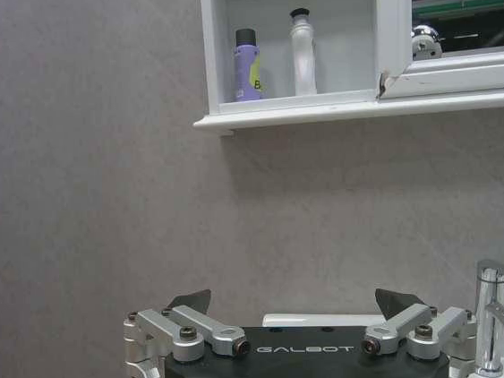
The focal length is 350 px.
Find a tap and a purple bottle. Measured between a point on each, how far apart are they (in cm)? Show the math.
Tap: at (495, 322), depth ≈ 55.3 cm
Purple bottle: at (247, 53), depth ≈ 58.7 cm
Gap across the image ≈ 59.4 cm
Depth gap = 58.7 − 55.3 = 3.4 cm
Distance = √(gap across the image² + depth gap²) = √(59.4² + 3.4²) = 59.5 cm
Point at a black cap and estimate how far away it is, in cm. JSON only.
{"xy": [244, 35], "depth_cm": 58.4}
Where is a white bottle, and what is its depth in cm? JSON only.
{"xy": [303, 30], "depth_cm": 58.3}
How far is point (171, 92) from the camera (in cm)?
70.6
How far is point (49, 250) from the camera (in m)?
0.802
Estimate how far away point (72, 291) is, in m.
0.808
